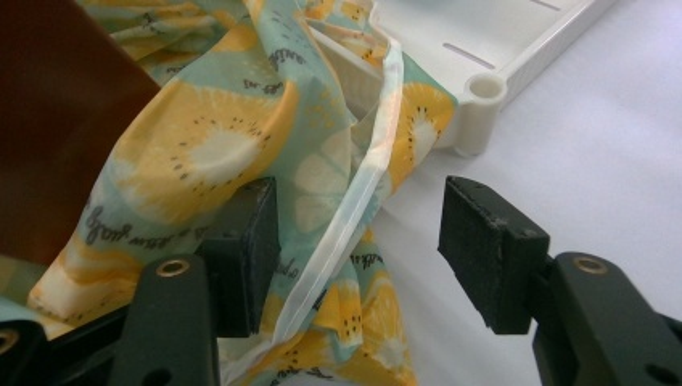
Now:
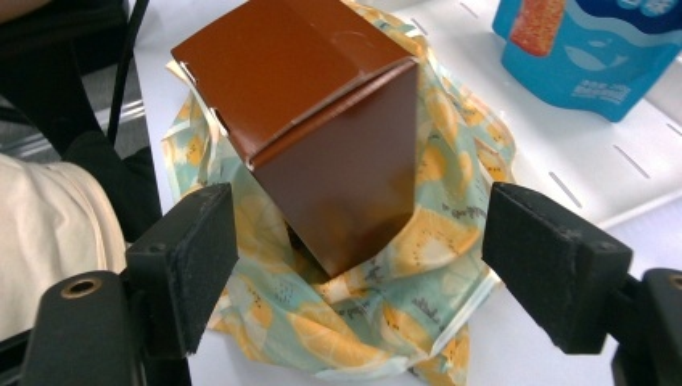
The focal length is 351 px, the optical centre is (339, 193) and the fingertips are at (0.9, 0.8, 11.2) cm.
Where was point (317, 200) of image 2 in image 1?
out of view
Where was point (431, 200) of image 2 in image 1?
[216, 75]
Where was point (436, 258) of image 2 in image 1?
[223, 156]
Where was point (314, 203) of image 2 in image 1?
out of view
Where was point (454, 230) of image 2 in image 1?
[264, 109]
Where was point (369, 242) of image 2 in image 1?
[81, 168]
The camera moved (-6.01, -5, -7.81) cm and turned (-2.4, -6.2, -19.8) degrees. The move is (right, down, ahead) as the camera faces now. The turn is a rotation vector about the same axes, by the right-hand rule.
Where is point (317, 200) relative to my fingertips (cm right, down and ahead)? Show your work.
Match in image 1: out of view, so can't triangulate
Depth by eye ≈ 12.0 cm
Right of the camera = (x - centre x) · depth / focal length = (317 - 339) · 12.0 / 351 = -0.8 cm
Down from the camera = (y - centre y) · depth / focal length = (200 - 193) · 12.0 / 351 = 0.2 cm
From the fingertips = (right, down, depth) - fingertips = (-0.8, 0.2, 12.0) - (0.9, 0.8, 11.2) = (-1.7, -0.6, 0.8) cm
Between the fingers? maybe
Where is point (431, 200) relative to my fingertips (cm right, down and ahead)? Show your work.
Match in image 1: (216, 75)
Lens distortion: small
Corrected for the turn = (216, 75) rotated by (2.4, 6.2, 19.8) degrees = (304, 34)
Parallax in y = 34 - 200 = -166 px
Pixels from centre = 34 - 193 = -159 px
Depth = (focal length · move down - pixels from centre · move ahead) / parallax = (351 · (-5) - (-159) · (-7.81)) / (-166) = (-1755 - 1241.79) / (-166) = -2996.79 / (-166) = 18.1 cm
Right of the camera = (x - centre x) · depth / focal length = (431 - 339) · 18.1 / 351 = 4.7 cm
Down from the camera = (y - centre y) · depth / focal length = (200 - 193) · 18.1 / 351 = 0.4 cm
From the fingertips = (right, down, depth) - fingertips = (4.7, 0.4, 18.1) - (0.9, 0.8, 11.2) = (3.8, -0.4, 6.9) cm
Between the fingers? no
